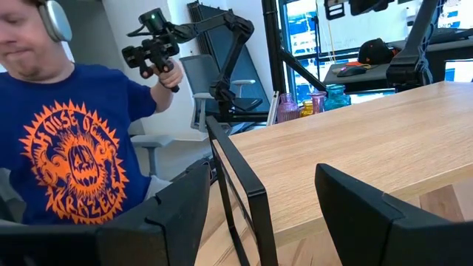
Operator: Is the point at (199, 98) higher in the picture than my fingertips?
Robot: Yes.
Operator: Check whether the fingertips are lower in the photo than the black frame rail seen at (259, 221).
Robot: No.
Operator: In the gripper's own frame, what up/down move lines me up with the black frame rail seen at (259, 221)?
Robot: 0.037 meters down.
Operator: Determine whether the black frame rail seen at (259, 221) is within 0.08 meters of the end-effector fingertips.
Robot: Yes.
